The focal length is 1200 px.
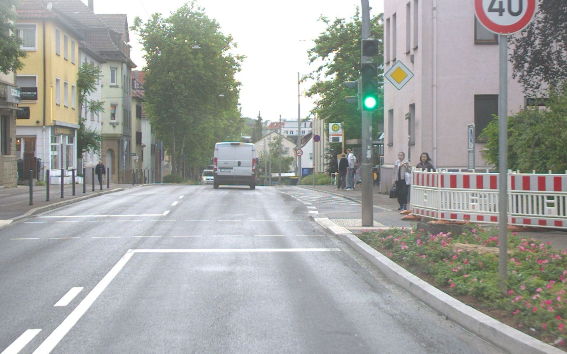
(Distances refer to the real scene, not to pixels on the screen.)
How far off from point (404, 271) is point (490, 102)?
30.4m

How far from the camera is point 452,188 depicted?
23298 mm

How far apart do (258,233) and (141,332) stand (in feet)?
36.5

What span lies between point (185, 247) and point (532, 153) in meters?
8.84

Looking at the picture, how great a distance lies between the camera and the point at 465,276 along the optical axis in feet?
41.1

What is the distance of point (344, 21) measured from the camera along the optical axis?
224 feet

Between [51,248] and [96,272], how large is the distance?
11.8ft

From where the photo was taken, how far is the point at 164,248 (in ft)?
57.7

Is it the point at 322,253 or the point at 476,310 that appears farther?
the point at 322,253

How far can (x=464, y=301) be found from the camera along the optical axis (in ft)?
35.3

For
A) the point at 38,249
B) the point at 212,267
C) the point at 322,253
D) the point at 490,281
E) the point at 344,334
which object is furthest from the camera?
the point at 38,249

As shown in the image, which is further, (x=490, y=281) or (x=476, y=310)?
(x=490, y=281)

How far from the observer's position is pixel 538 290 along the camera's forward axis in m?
11.5

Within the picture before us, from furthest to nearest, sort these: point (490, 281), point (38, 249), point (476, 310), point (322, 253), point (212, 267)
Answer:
1. point (38, 249)
2. point (322, 253)
3. point (212, 267)
4. point (490, 281)
5. point (476, 310)

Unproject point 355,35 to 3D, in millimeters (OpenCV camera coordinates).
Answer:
(4037, -7874, 67480)

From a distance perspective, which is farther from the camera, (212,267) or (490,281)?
(212,267)

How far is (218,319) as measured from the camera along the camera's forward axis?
409 inches

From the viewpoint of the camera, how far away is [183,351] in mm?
8836

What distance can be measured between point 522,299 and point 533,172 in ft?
36.6

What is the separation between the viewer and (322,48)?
229ft

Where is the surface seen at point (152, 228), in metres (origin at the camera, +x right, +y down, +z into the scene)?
(-2.43, 0.95, 22.32)

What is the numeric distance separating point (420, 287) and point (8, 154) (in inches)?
1571

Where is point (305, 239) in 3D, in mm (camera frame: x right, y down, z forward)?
(359, 1003, 19407)
